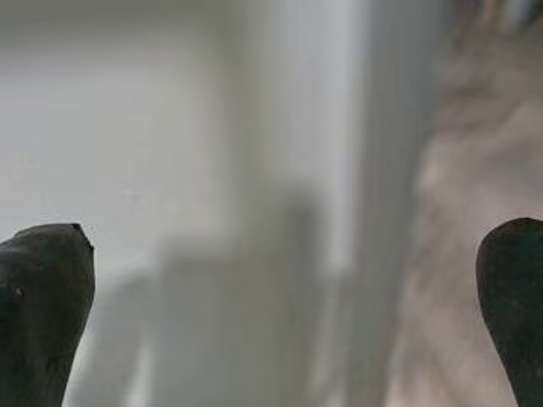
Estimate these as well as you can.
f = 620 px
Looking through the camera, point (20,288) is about 7.3 centimeters away.
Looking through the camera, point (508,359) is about 9.1 centimeters away.
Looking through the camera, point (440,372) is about 90.1 centimeters away.
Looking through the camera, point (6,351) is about 6.7 centimeters away.
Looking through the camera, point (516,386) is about 8.8 centimeters away.
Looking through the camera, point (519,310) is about 8.8 centimeters away.
